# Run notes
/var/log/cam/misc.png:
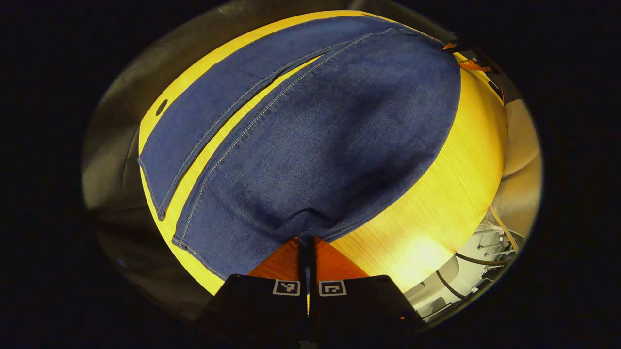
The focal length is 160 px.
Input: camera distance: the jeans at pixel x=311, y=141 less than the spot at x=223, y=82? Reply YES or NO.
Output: YES.
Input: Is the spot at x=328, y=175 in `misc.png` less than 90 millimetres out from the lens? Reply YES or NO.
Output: NO.
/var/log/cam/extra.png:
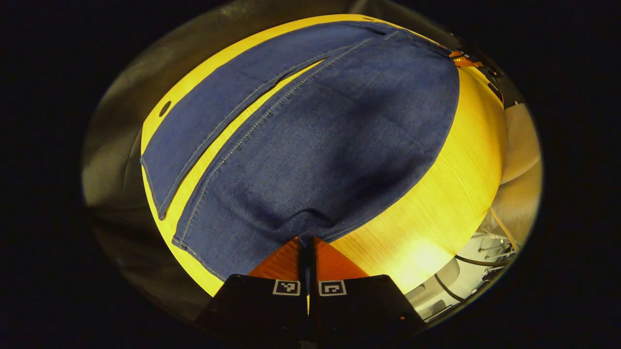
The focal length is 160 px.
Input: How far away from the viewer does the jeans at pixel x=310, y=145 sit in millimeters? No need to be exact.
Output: 134 millimetres.
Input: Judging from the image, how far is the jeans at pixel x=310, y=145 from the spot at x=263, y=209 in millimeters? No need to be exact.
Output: 78 millimetres.
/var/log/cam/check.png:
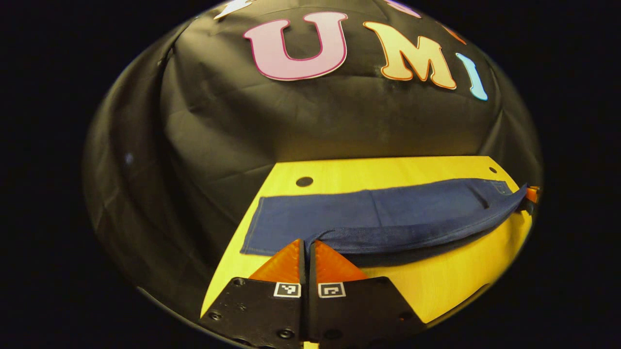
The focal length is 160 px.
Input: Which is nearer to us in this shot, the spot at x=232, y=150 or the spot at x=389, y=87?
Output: The spot at x=389, y=87.
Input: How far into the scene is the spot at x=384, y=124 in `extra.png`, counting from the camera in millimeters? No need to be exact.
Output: 126 millimetres.
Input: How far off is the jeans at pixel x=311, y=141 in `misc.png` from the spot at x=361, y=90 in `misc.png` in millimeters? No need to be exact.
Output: 82 millimetres.
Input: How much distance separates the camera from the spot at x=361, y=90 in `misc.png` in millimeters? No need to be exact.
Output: 129 millimetres.
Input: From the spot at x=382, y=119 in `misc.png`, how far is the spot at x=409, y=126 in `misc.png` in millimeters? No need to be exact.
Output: 29 millimetres.
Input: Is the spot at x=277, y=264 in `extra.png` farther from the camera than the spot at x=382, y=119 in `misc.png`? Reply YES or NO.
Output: NO.
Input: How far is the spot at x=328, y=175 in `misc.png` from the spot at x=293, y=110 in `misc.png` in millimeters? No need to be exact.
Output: 80 millimetres.
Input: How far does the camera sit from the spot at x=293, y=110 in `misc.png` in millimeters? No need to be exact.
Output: 138 millimetres.
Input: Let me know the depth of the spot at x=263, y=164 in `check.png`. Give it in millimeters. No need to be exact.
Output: 632 millimetres.
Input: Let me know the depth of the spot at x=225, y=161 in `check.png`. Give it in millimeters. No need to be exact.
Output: 614 millimetres.
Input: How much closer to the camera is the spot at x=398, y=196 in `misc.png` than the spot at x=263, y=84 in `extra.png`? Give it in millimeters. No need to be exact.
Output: 33 millimetres.
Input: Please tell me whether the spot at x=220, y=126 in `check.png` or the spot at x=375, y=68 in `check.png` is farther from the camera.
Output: The spot at x=220, y=126 in `check.png`.
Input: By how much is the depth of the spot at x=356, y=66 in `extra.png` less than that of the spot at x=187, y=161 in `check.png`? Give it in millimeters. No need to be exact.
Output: 460 millimetres.
